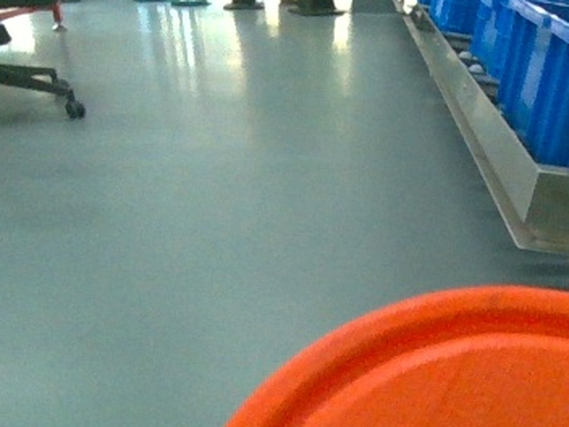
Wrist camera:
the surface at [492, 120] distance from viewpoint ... 97.9cm
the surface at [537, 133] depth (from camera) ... 85.0cm
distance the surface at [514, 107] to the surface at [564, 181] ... 27.3cm
